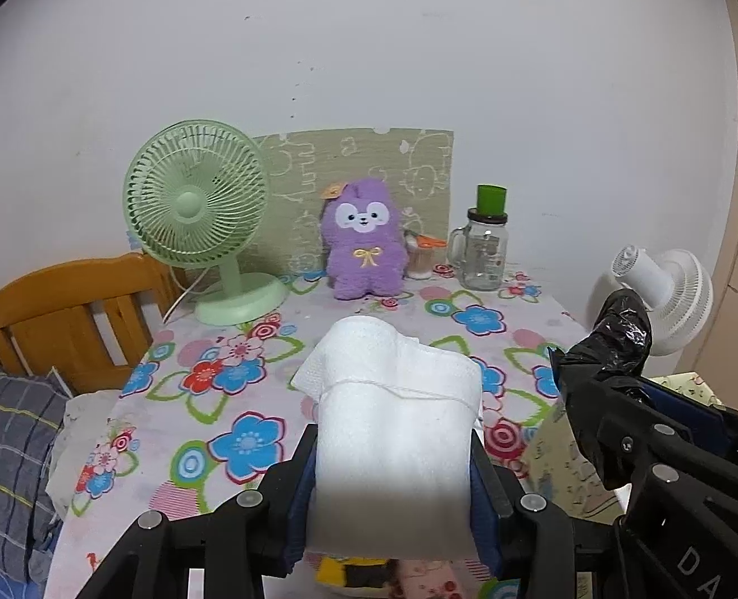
1. Which lies at the greater depth: the purple plush toy seen at (365, 239) or the flowered table seen at (250, 357)?
(a) the flowered table
(b) the purple plush toy
b
2. i need the depth for the small cup seen at (422, 259)
(a) 42.0 inches
(b) 117.7 inches
(c) 70.3 inches
(d) 25.1 inches
d
3. Which is at a greater distance from the camera, the green fan seen at (194, 211) or the green lid seen at (491, 201)?
(a) the green fan
(b) the green lid
b
4. What's the z-distance of the surface at (623, 284) from the camera?
(a) 17.9 inches
(b) 25.5 inches
(c) 51.5 inches
(d) 36.3 inches
b
